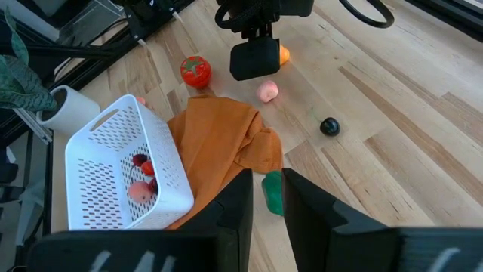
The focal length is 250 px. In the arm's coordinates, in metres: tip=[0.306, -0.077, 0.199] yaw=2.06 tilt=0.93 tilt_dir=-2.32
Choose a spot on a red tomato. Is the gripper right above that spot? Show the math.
Red tomato: pixel (195, 69)
Going straight down, the gripper lands at: (329, 233)
Offset right in the image ≈ -0.175 m
Offset up in the image ≈ 0.265 m
Image right, in the arm's axes = (cos(yaw), sin(yaw)) = (cos(2.06), sin(2.06)) = (-0.470, 0.883)
Image up, in the arm's axes = (-sin(yaw), cos(yaw)) = (-0.883, -0.470)
Move = offset right × image right + offset up × image up = -0.175 × (-0.470, 0.883) + 0.265 × (-0.883, -0.470) = (-0.152, -0.279) m
New position = tip + move = (0.306, -0.077) + (-0.152, -0.279) = (0.154, -0.356) m
Distance to move = √((-0.152)² + (-0.279)²) = 0.318 m
Lined up (within 0.02 m)? 0.318 ≥ 0.02, so no
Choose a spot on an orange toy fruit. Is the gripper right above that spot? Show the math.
Orange toy fruit: pixel (139, 193)
Going straight down, the gripper lands at: (329, 233)
Offset right in the image ≈ -0.265 m
Offset up in the image ≈ 0.065 m
Image right, in the arm's axes = (cos(yaw), sin(yaw)) = (cos(2.06), sin(2.06)) = (-0.470, 0.883)
Image up, in the arm's axes = (-sin(yaw), cos(yaw)) = (-0.883, -0.470)
Move = offset right × image right + offset up × image up = -0.265 × (-0.470, 0.883) + 0.065 × (-0.883, -0.470) = (0.067, -0.265) m
New position = tip + move = (0.306, -0.077) + (0.067, -0.265) = (0.373, -0.342) m
Distance to move = √(0.067² + (-0.265)²) = 0.273 m
Lined up (within 0.02 m)? 0.273 ≥ 0.02, so no
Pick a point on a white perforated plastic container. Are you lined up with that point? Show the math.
White perforated plastic container: pixel (133, 133)
Going straight down, the gripper lands at: (329, 233)
Offset right in the image ≈ -0.302 m
Offset up in the image ≈ 0.174 m
Image right, in the arm's axes = (cos(yaw), sin(yaw)) = (cos(2.06), sin(2.06)) = (-0.470, 0.883)
Image up, in the arm's axes = (-sin(yaw), cos(yaw)) = (-0.883, -0.470)
Move = offset right × image right + offset up × image up = -0.302 × (-0.470, 0.883) + 0.174 × (-0.883, -0.470) = (-0.012, -0.348) m
New position = tip + move = (0.306, -0.077) + (-0.012, -0.348) = (0.294, -0.425) m
Distance to move = √((-0.012)² + (-0.348)²) = 0.348 m
Lined up (within 0.02 m)? 0.348 ≥ 0.02, so no
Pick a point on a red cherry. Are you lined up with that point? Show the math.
Red cherry: pixel (139, 158)
Going straight down, the gripper lands at: (329, 233)
Offset right in the image ≈ -0.281 m
Offset up in the image ≈ 0.126 m
Image right, in the arm's axes = (cos(yaw), sin(yaw)) = (cos(2.06), sin(2.06)) = (-0.470, 0.883)
Image up, in the arm's axes = (-sin(yaw), cos(yaw)) = (-0.883, -0.470)
Move = offset right × image right + offset up × image up = -0.281 × (-0.470, 0.883) + 0.126 × (-0.883, -0.470) = (0.021, -0.307) m
New position = tip + move = (0.306, -0.077) + (0.021, -0.307) = (0.327, -0.384) m
Distance to move = √(0.021² + (-0.307)²) = 0.308 m
Lined up (within 0.02 m)? 0.308 ≥ 0.02, so no
